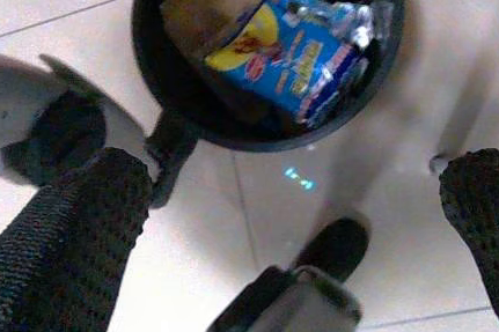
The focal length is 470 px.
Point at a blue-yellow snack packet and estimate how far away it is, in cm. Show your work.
Pixel: (286, 59)
Opposite edges: (239, 30), (340, 92)
Apparent size = sqrt((340 - 239)**2 + (92 - 30)**2) = 119 px
Real size ~ 13.7 cm
Depth = focal length * real size / apparent size = 470 * 13.7 / 119 = 54.1 cm
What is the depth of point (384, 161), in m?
0.612
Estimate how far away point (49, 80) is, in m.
0.327
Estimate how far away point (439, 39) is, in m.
0.606
